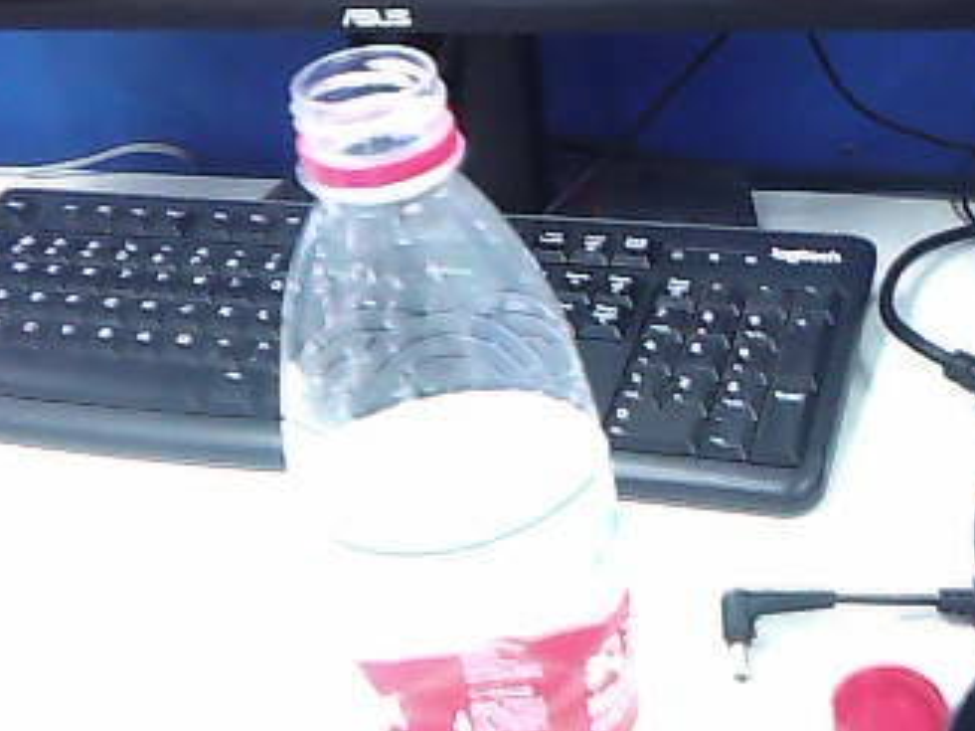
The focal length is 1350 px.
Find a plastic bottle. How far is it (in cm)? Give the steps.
Pixel: (442, 437)
Edges: (291, 471), (584, 378)
Size in the image = √((584 − 291)² + (471 − 378)²) = 307 px
Actual size ≈ 6.8 cm
Depth = focal length × actual size ÷ size in the image = 1350 × 6.8 ÷ 307 = 29.9 cm
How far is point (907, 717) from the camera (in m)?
0.394
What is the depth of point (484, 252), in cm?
27.6
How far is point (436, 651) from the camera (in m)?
0.317
